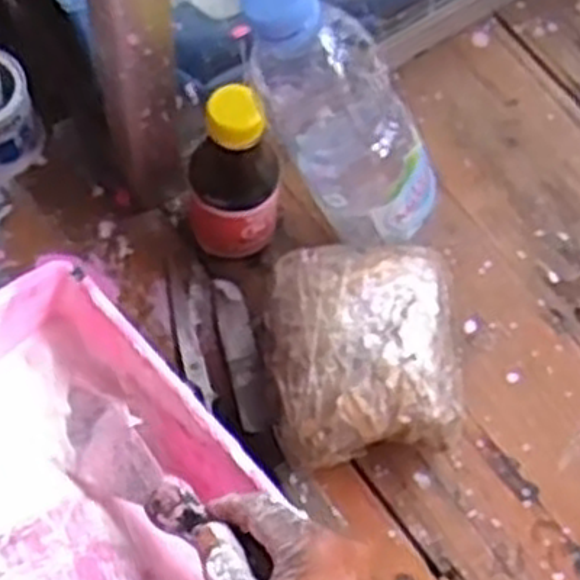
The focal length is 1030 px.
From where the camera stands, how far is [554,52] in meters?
0.721

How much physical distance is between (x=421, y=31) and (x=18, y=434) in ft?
1.208

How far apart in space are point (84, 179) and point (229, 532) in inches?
11.43

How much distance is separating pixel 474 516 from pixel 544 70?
31.6 cm

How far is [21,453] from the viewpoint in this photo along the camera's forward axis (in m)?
0.559

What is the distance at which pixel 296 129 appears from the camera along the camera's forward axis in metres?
0.502

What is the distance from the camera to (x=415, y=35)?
688 millimetres

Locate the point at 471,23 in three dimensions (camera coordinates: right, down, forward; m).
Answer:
(0.125, -0.183, 0.715)

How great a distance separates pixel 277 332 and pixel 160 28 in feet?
0.557

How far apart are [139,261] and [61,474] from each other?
15.3 centimetres

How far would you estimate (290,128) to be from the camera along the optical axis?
1.648 feet

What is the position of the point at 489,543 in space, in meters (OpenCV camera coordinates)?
(0.114, 0.145, 0.586)

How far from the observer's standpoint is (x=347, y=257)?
57.3 centimetres

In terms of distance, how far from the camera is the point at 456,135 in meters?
0.693

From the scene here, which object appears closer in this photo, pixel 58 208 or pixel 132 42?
pixel 132 42

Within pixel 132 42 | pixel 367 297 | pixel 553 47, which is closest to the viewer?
pixel 132 42

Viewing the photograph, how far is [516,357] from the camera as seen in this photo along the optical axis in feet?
2.071

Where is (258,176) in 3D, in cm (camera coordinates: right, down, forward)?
(-1.8, -6.4, 57.8)

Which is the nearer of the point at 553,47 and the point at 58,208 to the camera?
the point at 58,208

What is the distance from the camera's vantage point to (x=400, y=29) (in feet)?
2.170

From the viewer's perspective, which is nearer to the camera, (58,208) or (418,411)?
(418,411)

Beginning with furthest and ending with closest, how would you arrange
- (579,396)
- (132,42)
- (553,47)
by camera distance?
(553,47) → (579,396) → (132,42)

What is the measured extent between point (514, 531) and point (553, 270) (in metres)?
0.169
